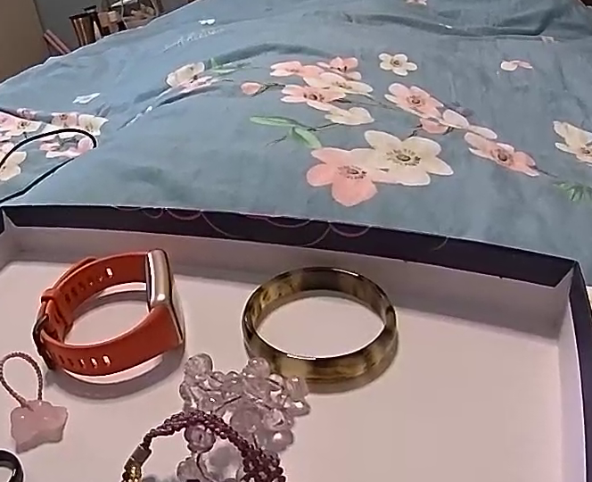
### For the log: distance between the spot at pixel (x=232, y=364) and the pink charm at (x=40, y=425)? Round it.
Between the spot at pixel (x=232, y=364) and the pink charm at (x=40, y=425), the distance is 8 centimetres.

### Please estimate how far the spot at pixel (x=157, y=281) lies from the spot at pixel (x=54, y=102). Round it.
A straight line from the spot at pixel (x=157, y=281) to the spot at pixel (x=54, y=102) would be 94 centimetres long.

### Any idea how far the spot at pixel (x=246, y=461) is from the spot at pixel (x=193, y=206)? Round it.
The direct distance between the spot at pixel (x=246, y=461) and the spot at pixel (x=193, y=206) works out to 34 centimetres.

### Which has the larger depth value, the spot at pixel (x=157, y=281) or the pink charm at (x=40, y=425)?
Comparing how far the spot at pixel (x=157, y=281) and the pink charm at (x=40, y=425) are from the camera, the farther is the spot at pixel (x=157, y=281).

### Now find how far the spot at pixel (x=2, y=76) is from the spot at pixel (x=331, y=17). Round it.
The spot at pixel (x=2, y=76) lies at a distance from the spot at pixel (x=331, y=17) of about 201 centimetres.

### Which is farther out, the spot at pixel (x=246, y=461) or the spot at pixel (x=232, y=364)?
From the camera's viewpoint, the farther of the spot at pixel (x=246, y=461) and the spot at pixel (x=232, y=364) is the spot at pixel (x=232, y=364).

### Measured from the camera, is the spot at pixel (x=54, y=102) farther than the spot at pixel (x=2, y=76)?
No

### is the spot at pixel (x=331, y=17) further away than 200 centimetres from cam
No

